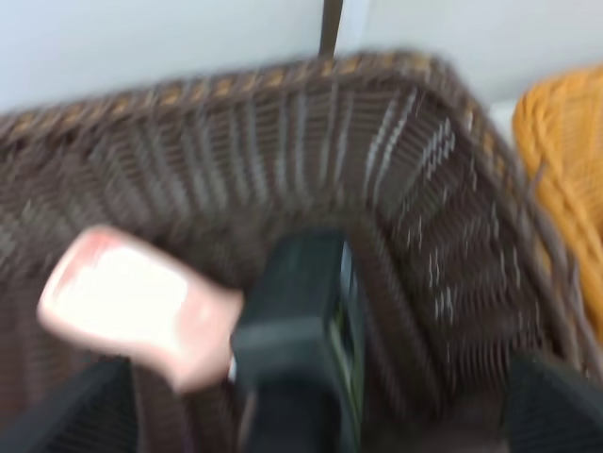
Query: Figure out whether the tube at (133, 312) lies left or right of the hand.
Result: left
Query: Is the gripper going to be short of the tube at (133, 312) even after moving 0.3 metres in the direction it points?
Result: no
